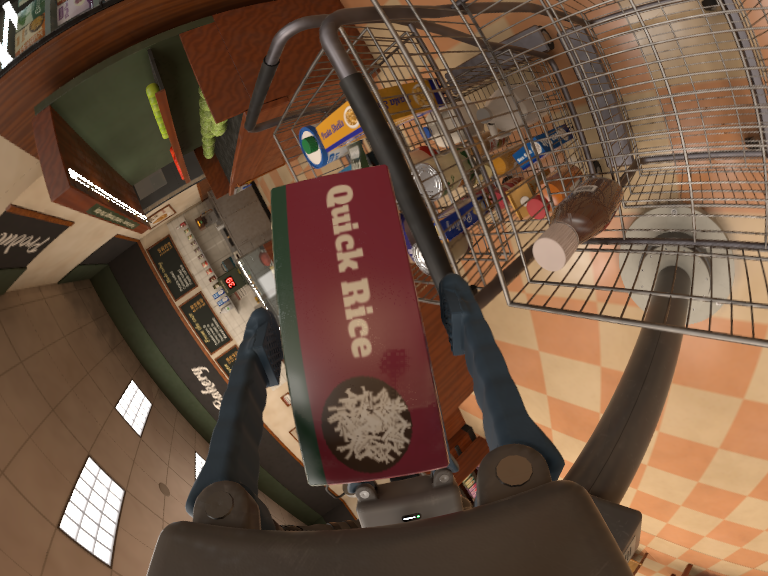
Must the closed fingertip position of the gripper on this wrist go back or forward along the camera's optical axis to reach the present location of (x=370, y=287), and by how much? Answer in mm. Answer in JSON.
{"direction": "back", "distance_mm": 41}

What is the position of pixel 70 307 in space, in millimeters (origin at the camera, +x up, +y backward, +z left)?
(-305, -2960, 4909)

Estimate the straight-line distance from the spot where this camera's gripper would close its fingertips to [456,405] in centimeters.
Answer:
251.0

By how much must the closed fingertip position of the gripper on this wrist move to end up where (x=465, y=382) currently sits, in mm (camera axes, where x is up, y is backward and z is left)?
(-779, -2250, -701)

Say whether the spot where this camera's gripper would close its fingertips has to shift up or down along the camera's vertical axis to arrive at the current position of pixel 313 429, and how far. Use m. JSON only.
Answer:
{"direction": "down", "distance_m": 0.045}

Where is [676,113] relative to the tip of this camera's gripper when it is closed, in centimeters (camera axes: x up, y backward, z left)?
(24.0, -3.8, -38.9)

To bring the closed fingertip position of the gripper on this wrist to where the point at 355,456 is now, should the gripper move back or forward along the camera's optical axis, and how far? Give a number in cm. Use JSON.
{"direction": "back", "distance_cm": 5.8}

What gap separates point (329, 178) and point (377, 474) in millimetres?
143

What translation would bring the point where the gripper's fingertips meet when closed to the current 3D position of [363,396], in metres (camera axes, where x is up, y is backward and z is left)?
(-0.029, 0.052, -0.006)

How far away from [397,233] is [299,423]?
0.318 feet

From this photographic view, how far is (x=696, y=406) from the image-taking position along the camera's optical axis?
35.70 inches

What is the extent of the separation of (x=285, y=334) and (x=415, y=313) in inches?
2.30

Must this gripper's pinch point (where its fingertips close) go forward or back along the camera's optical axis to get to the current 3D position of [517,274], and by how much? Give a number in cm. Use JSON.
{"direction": "forward", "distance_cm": 26.9}

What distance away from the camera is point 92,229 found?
2.485 meters

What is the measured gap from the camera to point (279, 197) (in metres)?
0.147

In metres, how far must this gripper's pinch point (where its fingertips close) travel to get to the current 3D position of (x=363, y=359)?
0.051

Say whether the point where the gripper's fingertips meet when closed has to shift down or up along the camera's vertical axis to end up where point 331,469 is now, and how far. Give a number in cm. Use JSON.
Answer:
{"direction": "down", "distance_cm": 6.3}

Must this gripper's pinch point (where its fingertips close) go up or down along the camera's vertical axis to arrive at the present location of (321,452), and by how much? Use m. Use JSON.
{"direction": "down", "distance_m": 0.055}

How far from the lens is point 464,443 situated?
340.5 cm

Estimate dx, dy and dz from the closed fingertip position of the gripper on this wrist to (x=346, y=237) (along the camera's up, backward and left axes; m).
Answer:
(0.040, 0.035, 0.003)
